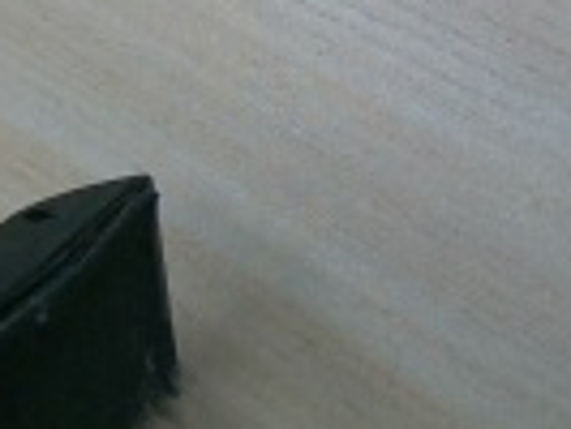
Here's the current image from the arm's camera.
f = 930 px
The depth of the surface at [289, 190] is 0.128 meters.
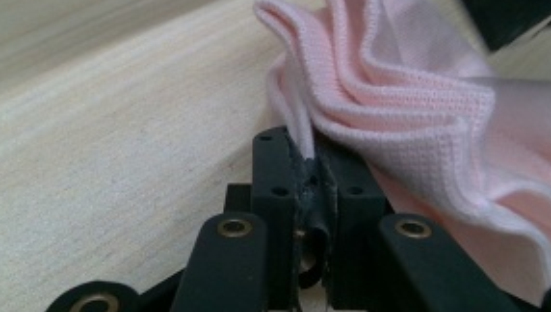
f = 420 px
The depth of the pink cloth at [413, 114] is 0.076 meters.
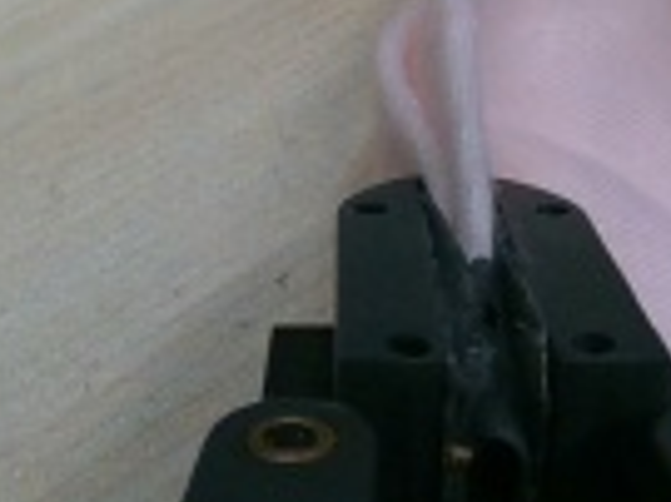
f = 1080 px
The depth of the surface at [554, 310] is 0.078 meters.
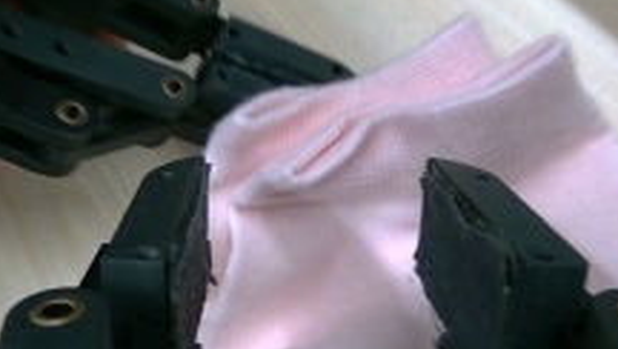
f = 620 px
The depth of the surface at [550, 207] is 0.129 meters.
